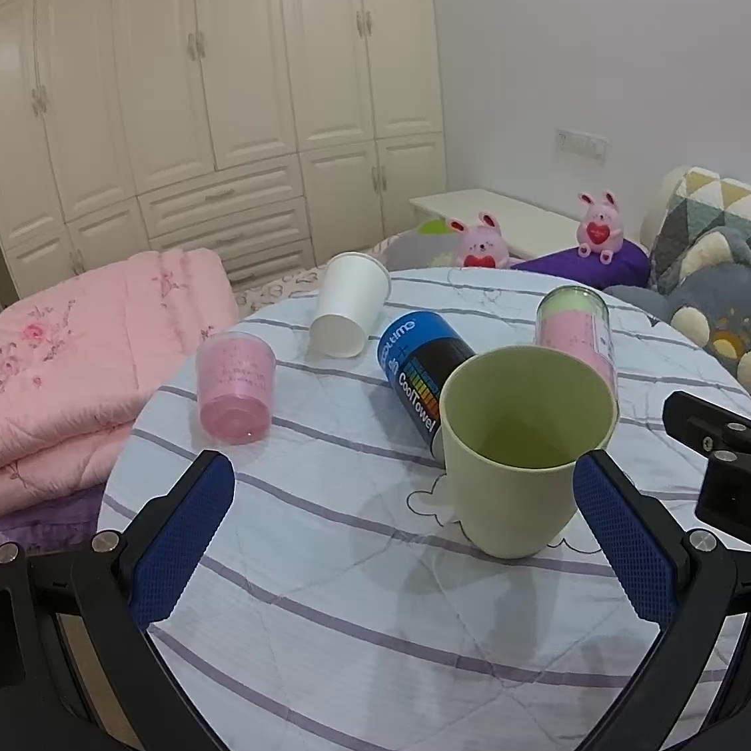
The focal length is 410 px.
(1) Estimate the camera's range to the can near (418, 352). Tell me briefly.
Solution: The camera is separated from the can near (418, 352) by 0.281 m.
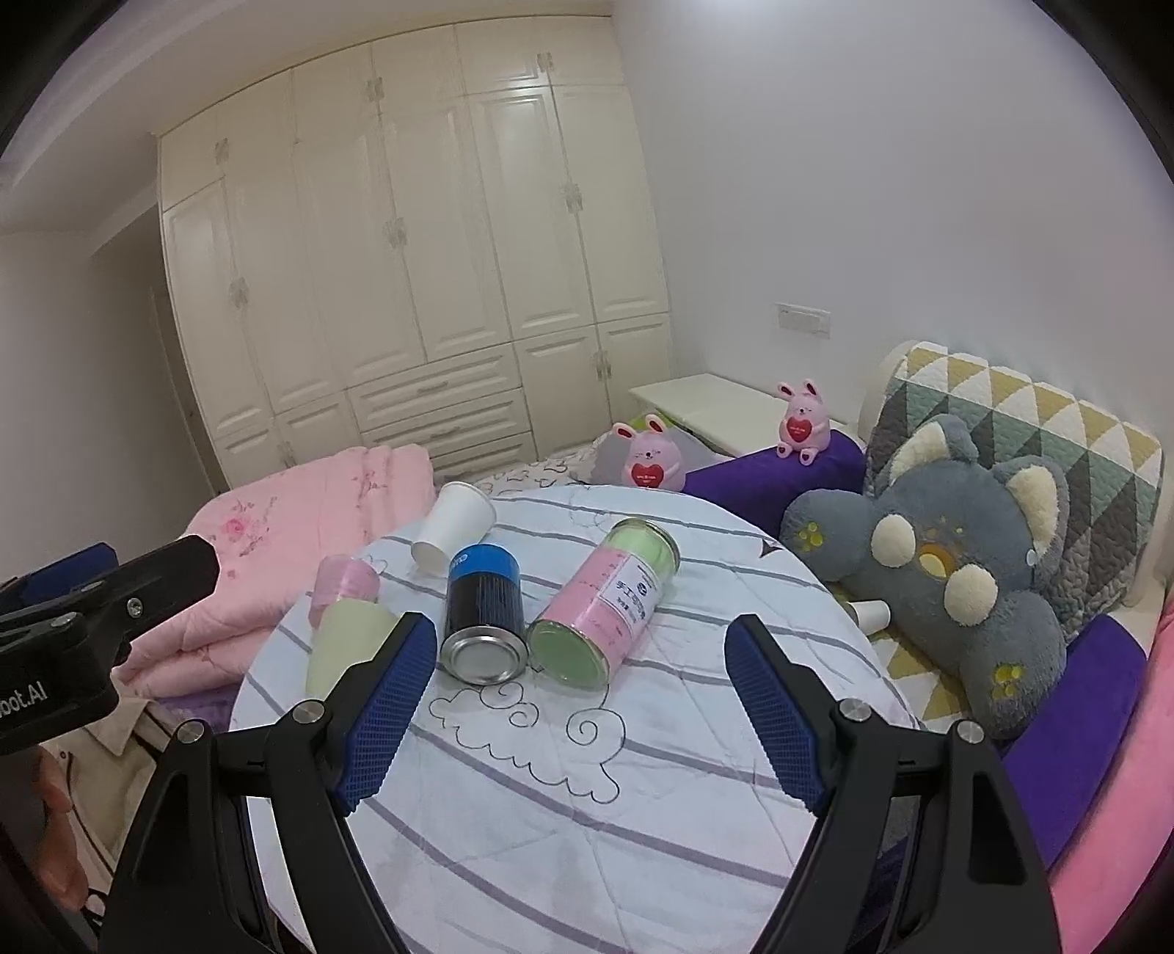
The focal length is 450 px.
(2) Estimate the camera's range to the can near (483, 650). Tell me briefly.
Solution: The camera is separated from the can near (483, 650) by 0.301 m.
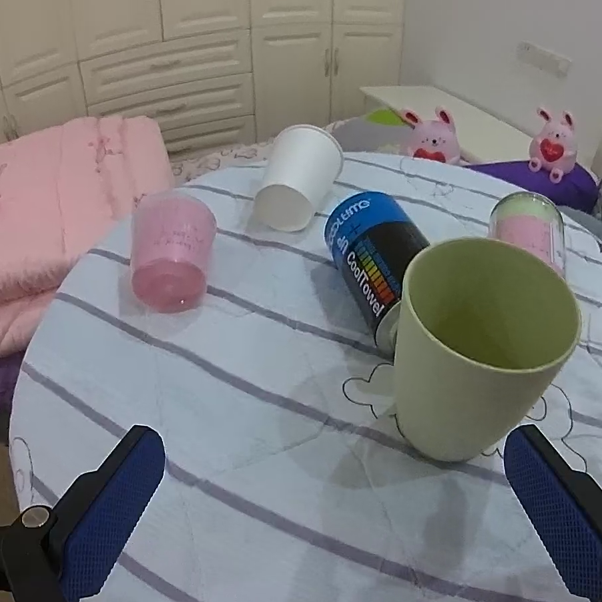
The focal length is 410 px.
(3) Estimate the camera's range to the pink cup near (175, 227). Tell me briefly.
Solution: The camera is separated from the pink cup near (175, 227) by 0.264 m.
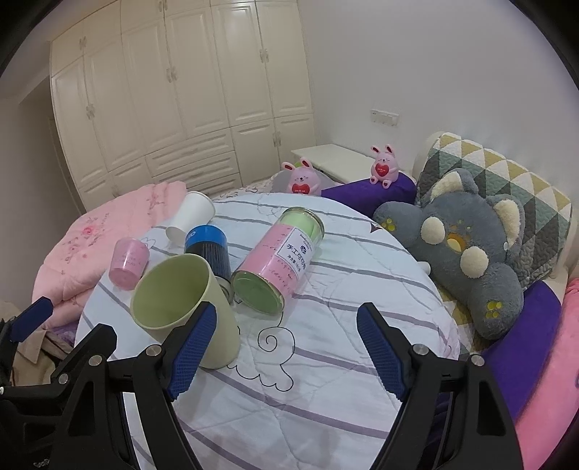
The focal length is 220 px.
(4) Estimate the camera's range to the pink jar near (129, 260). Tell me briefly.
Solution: The camera is separated from the pink jar near (129, 260) by 0.289 m.
